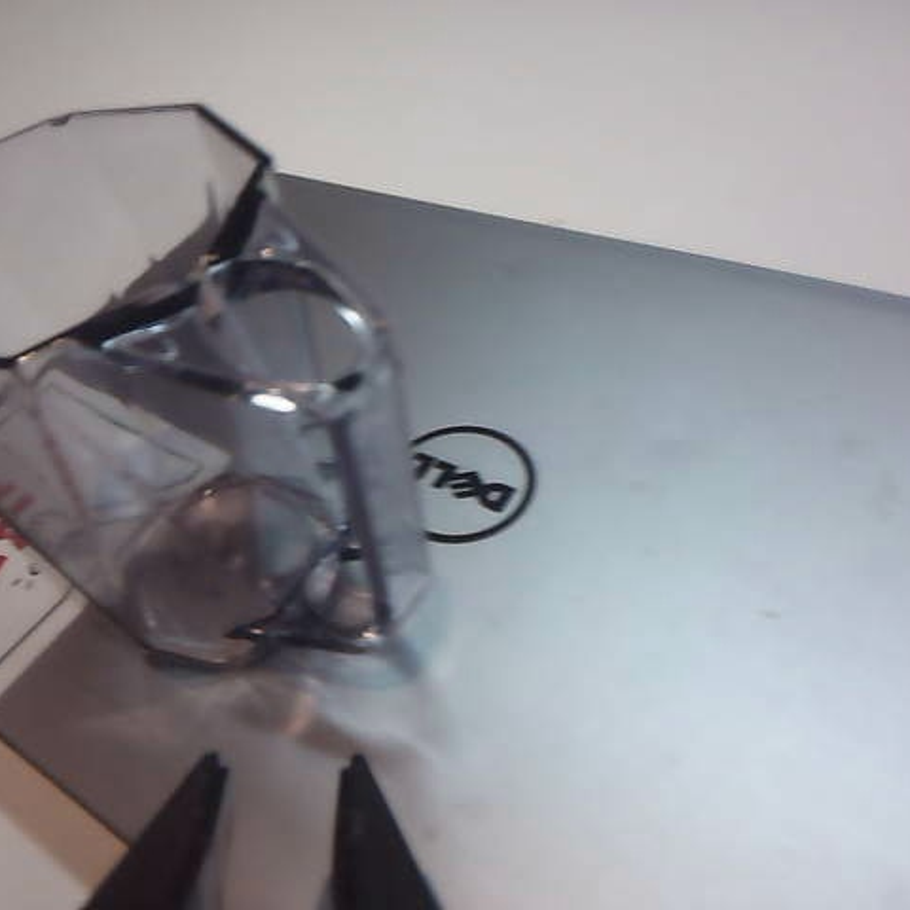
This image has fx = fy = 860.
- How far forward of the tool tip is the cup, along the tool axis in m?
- 0.056 m
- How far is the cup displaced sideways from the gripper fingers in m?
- 0.021 m left
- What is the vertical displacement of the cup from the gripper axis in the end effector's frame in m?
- 0.032 m up
